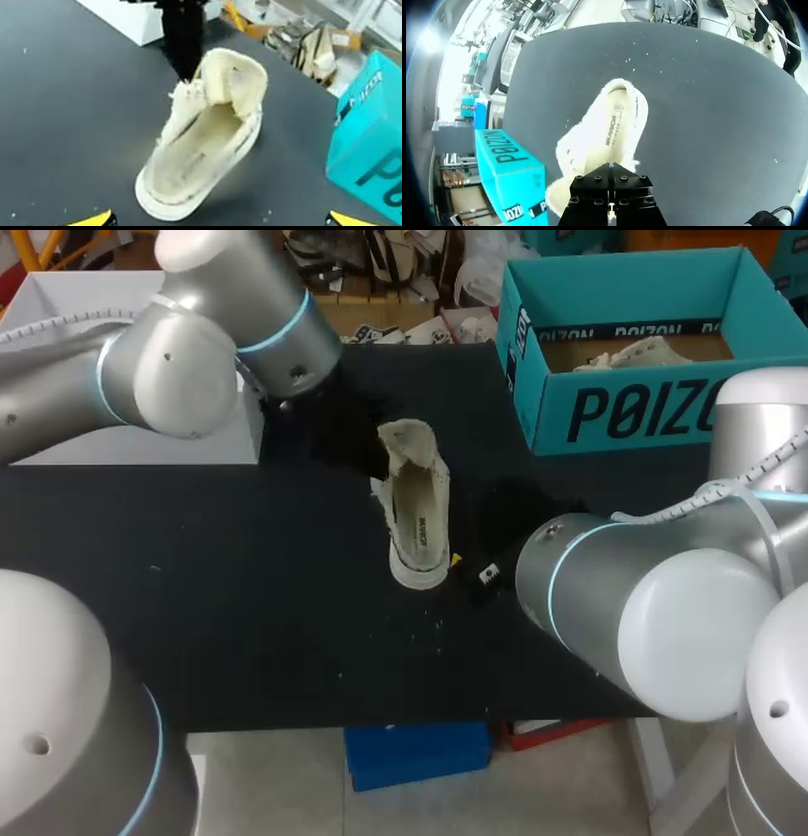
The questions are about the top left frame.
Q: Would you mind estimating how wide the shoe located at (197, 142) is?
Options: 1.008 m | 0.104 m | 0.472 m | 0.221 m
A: 0.104 m
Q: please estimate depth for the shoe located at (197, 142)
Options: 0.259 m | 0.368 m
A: 0.368 m
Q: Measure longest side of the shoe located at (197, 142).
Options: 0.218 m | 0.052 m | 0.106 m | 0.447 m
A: 0.218 m
